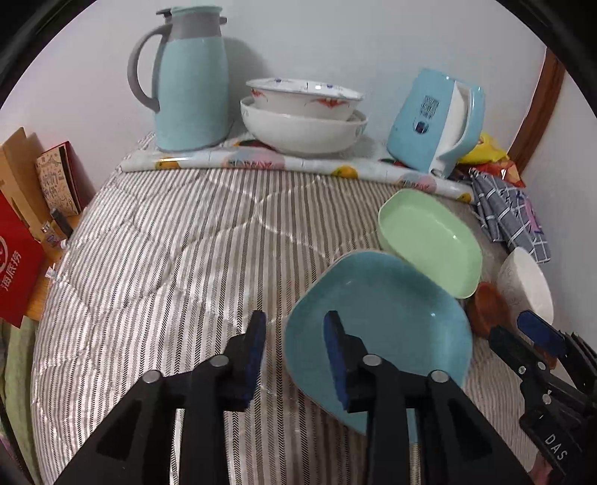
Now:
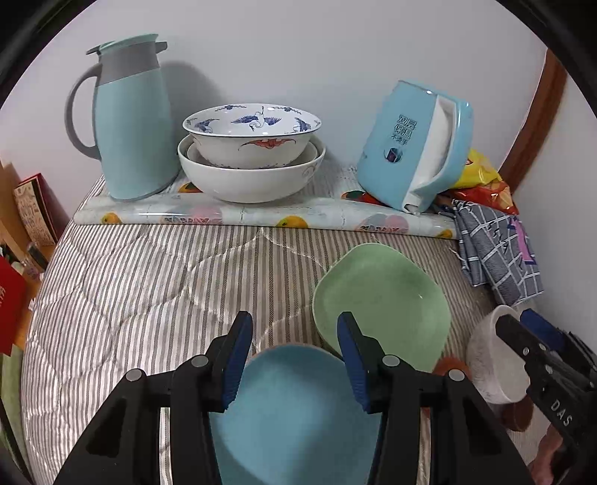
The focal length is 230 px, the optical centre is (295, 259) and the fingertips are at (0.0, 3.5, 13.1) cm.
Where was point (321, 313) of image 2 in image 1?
[382, 237]
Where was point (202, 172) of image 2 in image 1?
[271, 121]
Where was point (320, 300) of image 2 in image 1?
[380, 228]
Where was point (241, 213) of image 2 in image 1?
[302, 160]
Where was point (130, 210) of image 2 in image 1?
[189, 155]
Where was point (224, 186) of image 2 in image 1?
[292, 134]
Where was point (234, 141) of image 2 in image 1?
[301, 98]
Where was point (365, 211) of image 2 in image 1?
[402, 169]
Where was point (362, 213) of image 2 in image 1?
[399, 170]
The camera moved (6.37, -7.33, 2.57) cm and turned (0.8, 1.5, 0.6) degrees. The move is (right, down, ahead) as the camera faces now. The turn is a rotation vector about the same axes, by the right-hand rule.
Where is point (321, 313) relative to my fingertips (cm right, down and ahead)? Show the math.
Same point in image 1: (382, 237)
Lens distortion: small
Corrected for the turn = (382, 237) rotated by (-0.8, -1.5, -0.6) degrees = (375, 240)
Shift in y = 240 - 313 = -73 px
Pixels from centre = 240 - 259 = -19 px
Depth = (focal length * move down - pixels from centre * move ahead) / shift = (230 * (-7.33) - (-19) * 2.57) / (-73) = (-1685.9 - (-48.83)) / (-73) = -1637.07 / (-73) = 22.4 cm
Right of the camera ≈ 2.7 cm
Down from the camera ≈ 5.4 cm
Offset = (right, down, depth) - fingertips = (2.7, 5.4, 22.4) - (0.0, 3.5, 13.1) = (2.7, 1.9, 9.3) cm
Between the fingers? no
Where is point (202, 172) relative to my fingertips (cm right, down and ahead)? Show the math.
Same point in image 1: (271, 121)
Lens distortion: too large to triangulate
Depth ≈ 21.8 cm
Right of the camera ≈ -9.8 cm
Down from the camera ≈ -9.2 cm
Offset = (right, down, depth) - fingertips = (-9.8, -9.2, 21.8) - (0.0, 3.5, 13.1) = (-9.8, -12.7, 8.7) cm
Between the fingers? no
